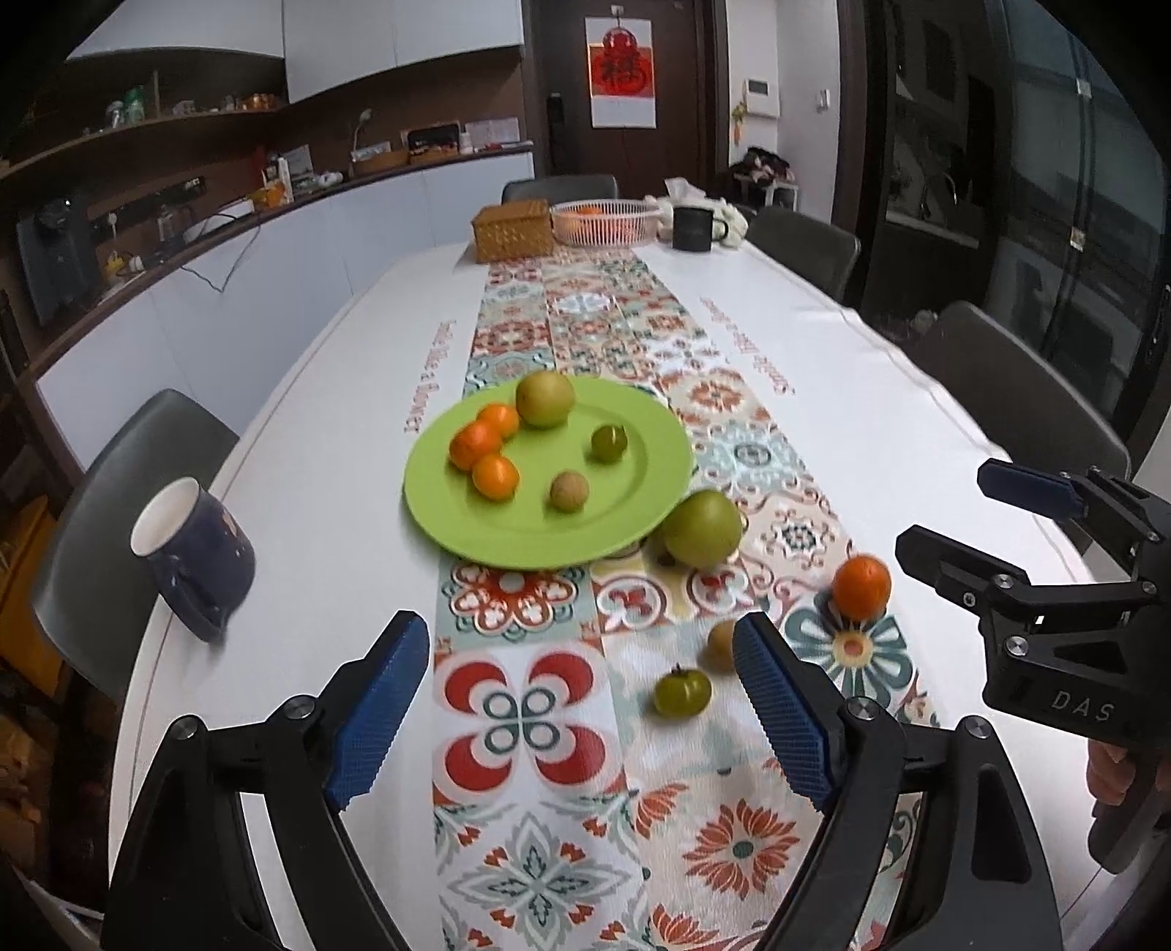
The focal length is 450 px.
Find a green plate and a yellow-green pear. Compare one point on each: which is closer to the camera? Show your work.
Green plate: at (638, 512), depth ≈ 29.5 cm
Yellow-green pear: at (546, 398), depth ≈ 35.9 cm
Depths: 29.5 < 35.9
Answer: green plate
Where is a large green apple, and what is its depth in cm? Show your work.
Pixel: (702, 529)
Edges: (677, 562), (731, 499)
Size in the image = √((731 - 677)² + (562 - 499)²) = 83 px
True size ≈ 4.9 cm
Depth = focal length × true size / size in the image = 450 × 4.9 / 83 = 26.6 cm
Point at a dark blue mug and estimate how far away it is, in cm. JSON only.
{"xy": [195, 554], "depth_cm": 22.3}
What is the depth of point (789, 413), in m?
0.40
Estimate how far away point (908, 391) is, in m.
0.43
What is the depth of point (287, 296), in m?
1.17
